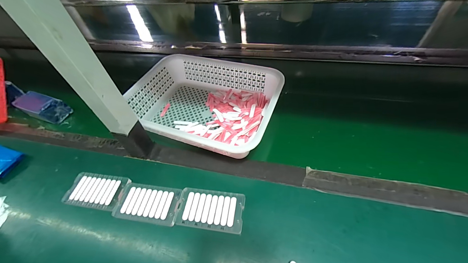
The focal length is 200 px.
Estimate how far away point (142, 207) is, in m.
0.391
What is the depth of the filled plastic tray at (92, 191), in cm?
42.2
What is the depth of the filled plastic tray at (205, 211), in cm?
37.8
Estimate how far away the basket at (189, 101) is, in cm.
51.8
